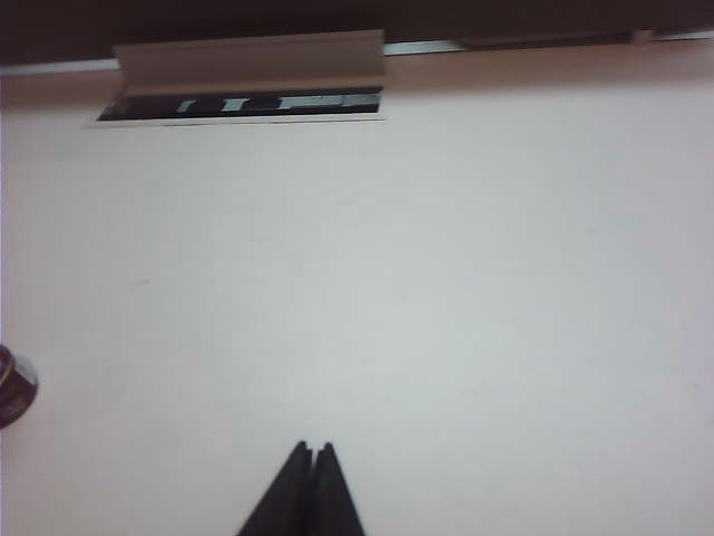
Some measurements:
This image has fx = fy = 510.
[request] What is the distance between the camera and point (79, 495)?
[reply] ~33.4 cm
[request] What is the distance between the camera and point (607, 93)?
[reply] ~57.7 cm
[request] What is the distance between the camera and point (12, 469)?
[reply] ~35.1 cm
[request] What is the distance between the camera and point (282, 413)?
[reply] ~35.6 cm
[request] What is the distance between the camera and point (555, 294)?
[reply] ~39.8 cm
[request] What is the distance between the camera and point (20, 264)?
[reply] ~49.7 cm
